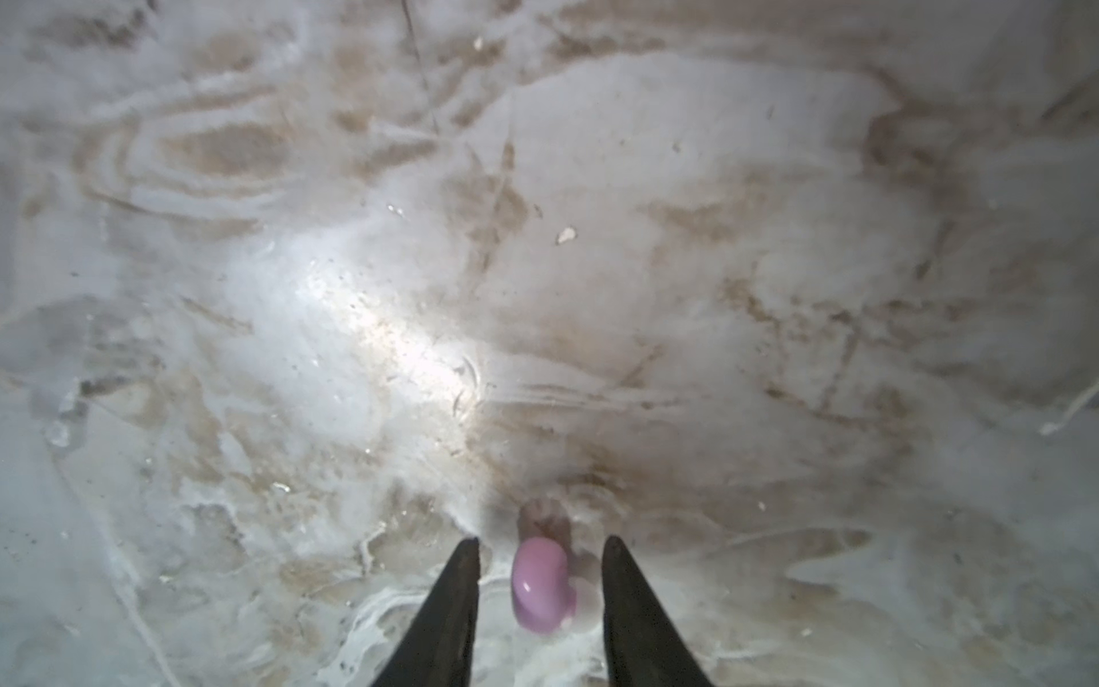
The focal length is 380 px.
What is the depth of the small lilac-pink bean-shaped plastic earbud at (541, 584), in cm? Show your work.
True span ≈ 1.4 cm
Edges: (512, 586), (569, 583)
Span in the image = √((569 - 512)² + (586 - 583)²) = 57 px
Distance from the camera = focal length × true span / span in the image = 380 × 1.4 / 57 = 9.3 cm
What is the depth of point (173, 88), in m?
0.079
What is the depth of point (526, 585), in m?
0.094
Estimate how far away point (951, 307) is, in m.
0.076
